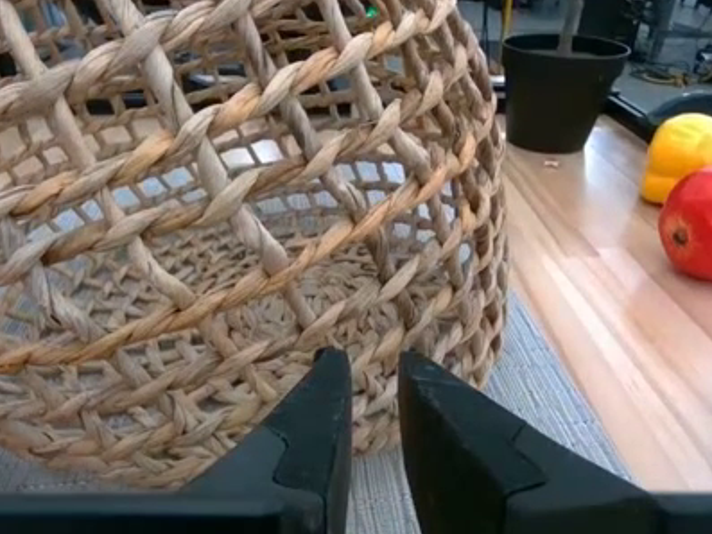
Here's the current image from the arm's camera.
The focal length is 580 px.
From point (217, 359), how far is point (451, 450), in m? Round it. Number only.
0.07
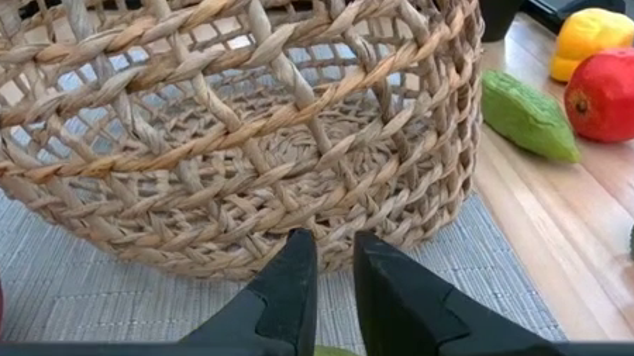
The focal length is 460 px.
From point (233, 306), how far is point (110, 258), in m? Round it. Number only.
0.22
